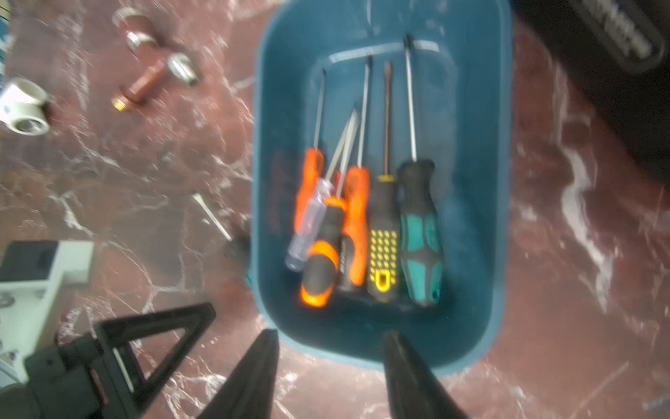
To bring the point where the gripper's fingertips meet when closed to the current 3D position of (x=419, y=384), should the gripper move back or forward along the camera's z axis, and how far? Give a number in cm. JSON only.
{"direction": "back", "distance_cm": 3.0}

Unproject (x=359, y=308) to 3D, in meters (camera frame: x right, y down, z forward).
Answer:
(0.027, 0.084, 0.209)

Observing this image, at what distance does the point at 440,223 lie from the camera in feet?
0.653

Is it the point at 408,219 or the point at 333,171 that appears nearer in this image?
the point at 408,219

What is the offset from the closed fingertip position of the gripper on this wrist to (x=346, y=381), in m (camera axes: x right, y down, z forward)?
(0.016, 0.106, 0.132)

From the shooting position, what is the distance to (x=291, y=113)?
21.5 centimetres

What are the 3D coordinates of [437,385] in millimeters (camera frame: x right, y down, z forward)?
(30, 46, 65)

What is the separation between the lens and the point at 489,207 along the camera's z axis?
143 mm

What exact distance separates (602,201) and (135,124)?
1.603ft

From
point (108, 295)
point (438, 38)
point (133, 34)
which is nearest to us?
point (438, 38)

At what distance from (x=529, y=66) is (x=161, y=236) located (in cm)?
41.1

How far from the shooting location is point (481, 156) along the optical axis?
0.512ft

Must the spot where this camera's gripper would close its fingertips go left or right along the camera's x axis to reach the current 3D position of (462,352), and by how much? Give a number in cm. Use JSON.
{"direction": "right", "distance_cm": 7.9}

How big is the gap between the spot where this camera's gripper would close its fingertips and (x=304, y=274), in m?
0.091

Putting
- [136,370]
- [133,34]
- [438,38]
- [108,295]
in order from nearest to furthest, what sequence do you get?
[136,370] < [438,38] < [133,34] < [108,295]

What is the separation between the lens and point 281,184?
0.208 meters

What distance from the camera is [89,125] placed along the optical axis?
0.339m

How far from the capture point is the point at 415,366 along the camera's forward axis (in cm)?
7.2

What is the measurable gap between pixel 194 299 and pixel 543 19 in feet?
1.328

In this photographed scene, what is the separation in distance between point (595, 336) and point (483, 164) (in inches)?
5.93

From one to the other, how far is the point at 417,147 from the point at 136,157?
348 millimetres

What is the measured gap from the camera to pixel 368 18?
191 millimetres

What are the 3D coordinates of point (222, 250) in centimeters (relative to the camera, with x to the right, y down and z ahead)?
(-12.3, 4.7, 27.0)

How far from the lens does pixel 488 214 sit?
144 millimetres

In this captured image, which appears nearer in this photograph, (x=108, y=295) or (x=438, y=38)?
(x=438, y=38)

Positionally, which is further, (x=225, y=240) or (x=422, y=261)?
(x=225, y=240)

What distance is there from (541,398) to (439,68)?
258 mm
